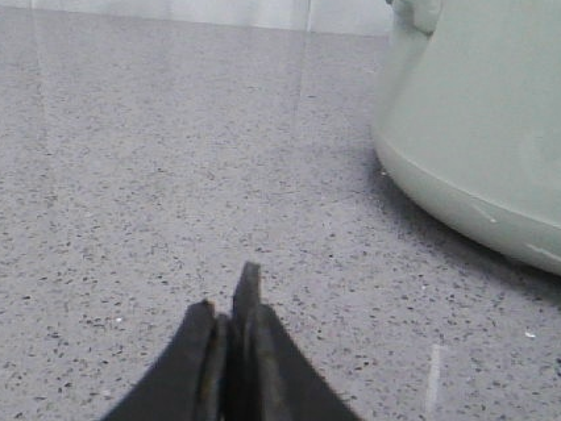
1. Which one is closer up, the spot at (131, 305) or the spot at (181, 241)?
Closer: the spot at (131, 305)
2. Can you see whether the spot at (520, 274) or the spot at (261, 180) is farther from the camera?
Looks like the spot at (261, 180).
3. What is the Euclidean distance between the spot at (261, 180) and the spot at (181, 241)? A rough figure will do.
That's roughly 3 inches.
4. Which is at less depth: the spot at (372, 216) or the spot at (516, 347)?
Closer: the spot at (516, 347)
